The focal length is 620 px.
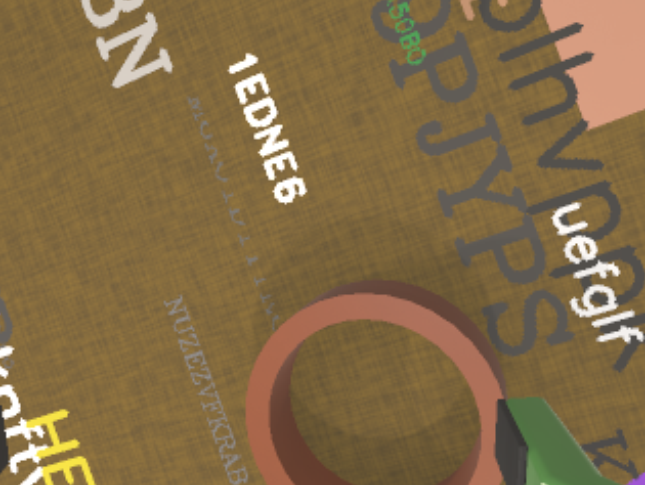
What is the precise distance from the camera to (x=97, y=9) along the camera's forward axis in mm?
254

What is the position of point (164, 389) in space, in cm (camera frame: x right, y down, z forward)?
(-6.6, 6.2, 27.0)

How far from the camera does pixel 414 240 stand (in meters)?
0.232

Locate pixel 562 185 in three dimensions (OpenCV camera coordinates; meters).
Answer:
(0.085, -0.020, 0.215)

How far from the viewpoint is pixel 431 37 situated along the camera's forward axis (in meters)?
0.220

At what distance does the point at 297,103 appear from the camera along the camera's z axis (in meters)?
0.237

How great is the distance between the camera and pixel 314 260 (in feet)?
0.801

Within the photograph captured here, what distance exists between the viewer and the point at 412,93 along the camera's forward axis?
0.736ft

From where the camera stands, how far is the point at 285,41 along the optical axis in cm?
23.5

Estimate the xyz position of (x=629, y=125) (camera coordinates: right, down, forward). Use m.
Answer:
(0.105, -0.040, 0.206)

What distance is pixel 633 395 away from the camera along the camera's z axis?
0.718ft

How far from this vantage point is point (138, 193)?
0.856 ft
